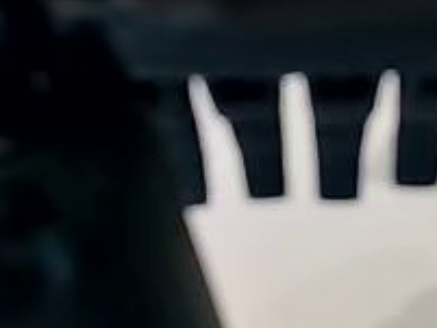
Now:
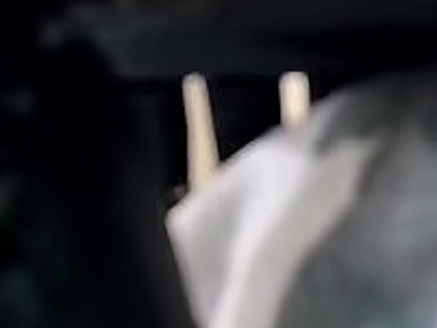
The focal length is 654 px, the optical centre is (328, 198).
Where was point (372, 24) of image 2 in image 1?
on the gripper
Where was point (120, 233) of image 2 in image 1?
on the gripper
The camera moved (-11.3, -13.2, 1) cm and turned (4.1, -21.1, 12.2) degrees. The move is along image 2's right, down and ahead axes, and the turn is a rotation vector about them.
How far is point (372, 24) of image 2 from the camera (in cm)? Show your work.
In image 1: it moves with the camera, so can't triangulate
Depth by eye ≈ 6.8 cm
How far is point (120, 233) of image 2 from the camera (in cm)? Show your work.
In image 1: it moves with the camera, so can't triangulate
Depth by eye ≈ 6.5 cm
